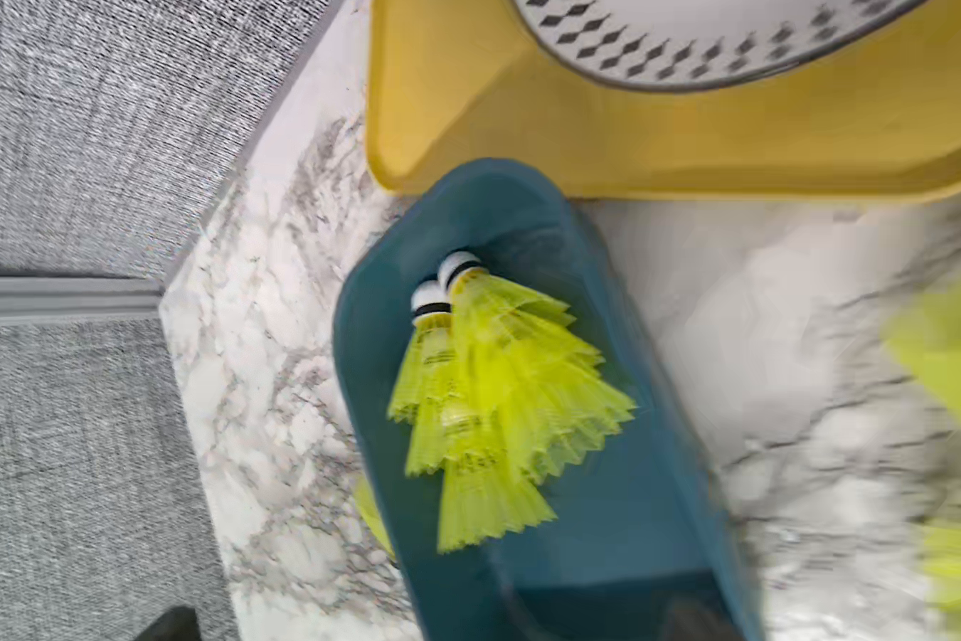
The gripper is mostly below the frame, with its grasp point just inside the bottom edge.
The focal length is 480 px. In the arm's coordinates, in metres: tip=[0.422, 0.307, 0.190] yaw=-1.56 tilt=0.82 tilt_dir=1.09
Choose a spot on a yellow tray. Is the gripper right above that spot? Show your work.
Yellow tray: at (908, 117)
Spot straight below the gripper: (692, 454)
Error right in the picture: about 0.061 m
Error up in the picture: about 0.122 m
Picture right, in the arm's axes = (cos(yaw), sin(yaw)) = (cos(-1.56), sin(-1.56)) = (0.011, -1.000)
Picture up, in the arm's axes = (-sin(yaw), cos(yaw)) = (1.000, 0.011)
Move = error right * picture right + error up * picture up = 0.061 * (0.011, -1.000) + 0.122 * (1.000, 0.011) = (0.123, -0.060) m
New position = tip + move = (0.422, 0.307) + (0.123, -0.060) = (0.545, 0.247) m
Distance to move = sqrt(0.123^2 + (-0.060)^2) = 0.137 m
Lined up (within 0.02 m)? 0.137 >= 0.02, so no
